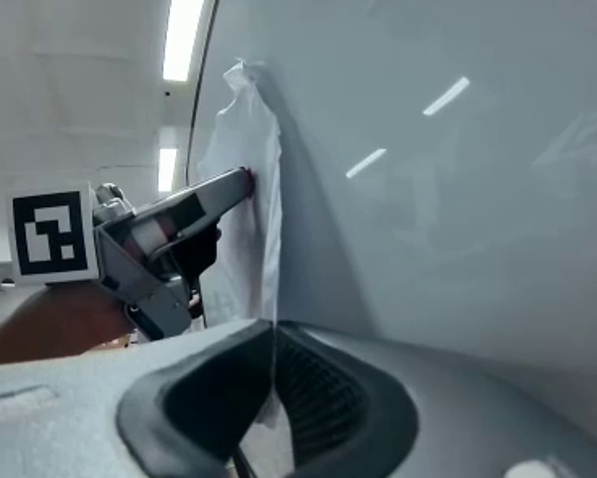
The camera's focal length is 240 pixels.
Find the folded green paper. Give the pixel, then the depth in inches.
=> I can't answer that: there isn't a folded green paper in the photo.
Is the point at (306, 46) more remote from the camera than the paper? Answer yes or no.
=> no
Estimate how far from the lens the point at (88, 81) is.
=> Close to 74.0 inches.
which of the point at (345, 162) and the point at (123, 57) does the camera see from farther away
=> The more distant is the point at (123, 57).
